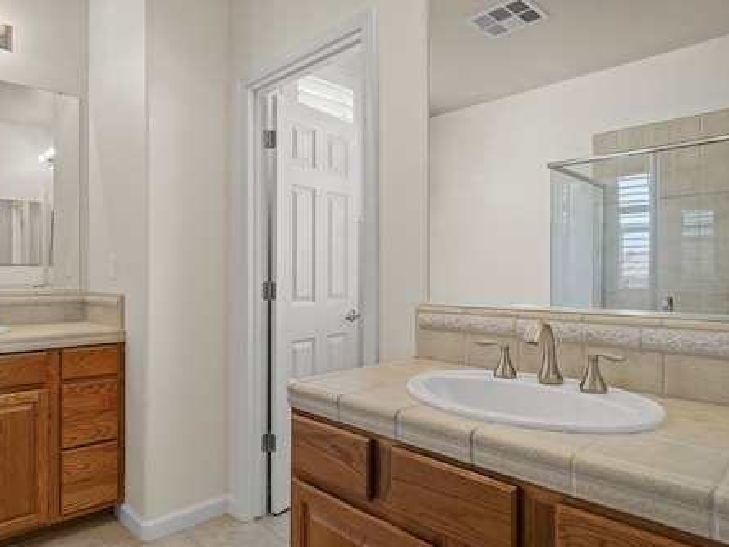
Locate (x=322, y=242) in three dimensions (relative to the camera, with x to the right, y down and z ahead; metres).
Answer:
(-0.24, -0.17, 2.67)

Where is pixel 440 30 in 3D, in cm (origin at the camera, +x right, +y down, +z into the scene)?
(23, -77, 162)

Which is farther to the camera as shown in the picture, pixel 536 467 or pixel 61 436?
pixel 61 436

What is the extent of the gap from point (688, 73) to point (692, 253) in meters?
0.41

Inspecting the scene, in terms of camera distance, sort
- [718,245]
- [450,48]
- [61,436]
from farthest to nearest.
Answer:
1. [61,436]
2. [450,48]
3. [718,245]

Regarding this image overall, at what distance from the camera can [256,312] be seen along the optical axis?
2.34 m

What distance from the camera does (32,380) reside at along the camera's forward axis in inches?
76.4

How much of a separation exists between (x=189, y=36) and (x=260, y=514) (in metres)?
2.32

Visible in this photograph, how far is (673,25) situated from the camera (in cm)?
125

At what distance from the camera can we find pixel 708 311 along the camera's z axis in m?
1.21

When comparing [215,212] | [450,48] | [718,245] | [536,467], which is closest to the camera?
[536,467]

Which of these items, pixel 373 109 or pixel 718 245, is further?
pixel 373 109

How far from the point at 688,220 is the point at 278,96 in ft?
5.89

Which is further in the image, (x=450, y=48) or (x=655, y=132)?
(x=450, y=48)

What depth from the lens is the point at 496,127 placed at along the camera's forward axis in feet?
5.16

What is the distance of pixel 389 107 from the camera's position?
1.73 meters

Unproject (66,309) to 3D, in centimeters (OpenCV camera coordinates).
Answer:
(-165, 20, 257)

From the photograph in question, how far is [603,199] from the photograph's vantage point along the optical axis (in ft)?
4.49

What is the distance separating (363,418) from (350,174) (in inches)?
78.2

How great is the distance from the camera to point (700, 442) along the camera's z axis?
2.97 feet

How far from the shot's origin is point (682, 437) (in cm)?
93

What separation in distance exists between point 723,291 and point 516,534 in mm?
728

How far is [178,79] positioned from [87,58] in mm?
856
